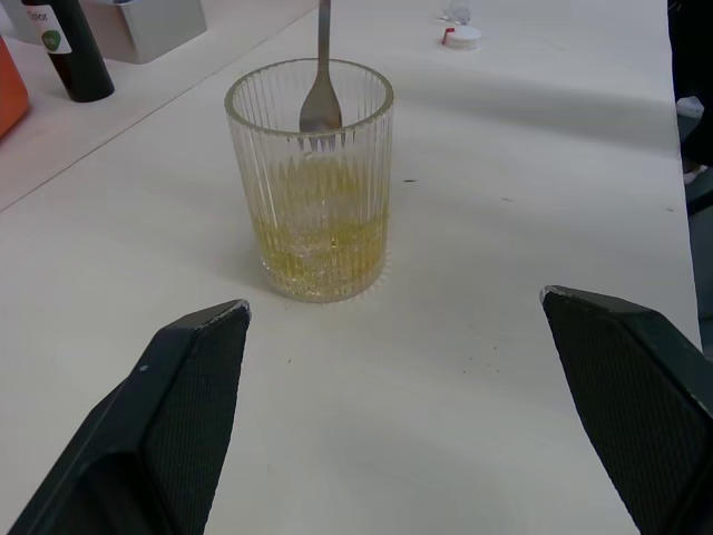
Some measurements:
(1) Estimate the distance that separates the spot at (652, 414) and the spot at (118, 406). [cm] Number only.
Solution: 7.9
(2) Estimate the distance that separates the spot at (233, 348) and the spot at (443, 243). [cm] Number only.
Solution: 17.6
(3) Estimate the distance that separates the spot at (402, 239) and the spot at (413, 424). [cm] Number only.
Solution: 10.9
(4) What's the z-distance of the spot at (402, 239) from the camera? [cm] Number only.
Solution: 25.1
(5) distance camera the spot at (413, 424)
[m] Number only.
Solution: 0.175
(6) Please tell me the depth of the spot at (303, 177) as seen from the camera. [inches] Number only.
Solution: 6.9
